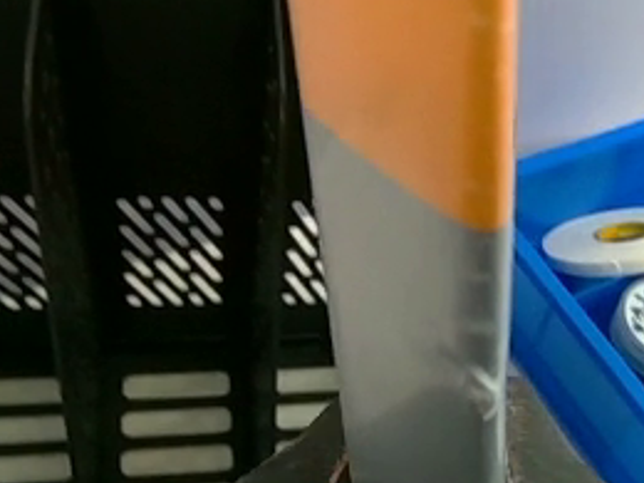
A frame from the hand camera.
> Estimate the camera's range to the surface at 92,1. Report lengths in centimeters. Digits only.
38.7
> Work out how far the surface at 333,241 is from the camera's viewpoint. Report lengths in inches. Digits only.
2.9
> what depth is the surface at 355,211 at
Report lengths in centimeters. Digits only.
7.1
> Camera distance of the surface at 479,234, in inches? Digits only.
2.6
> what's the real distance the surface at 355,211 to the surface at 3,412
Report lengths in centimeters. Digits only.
51.7
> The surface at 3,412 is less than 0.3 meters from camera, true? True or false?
False
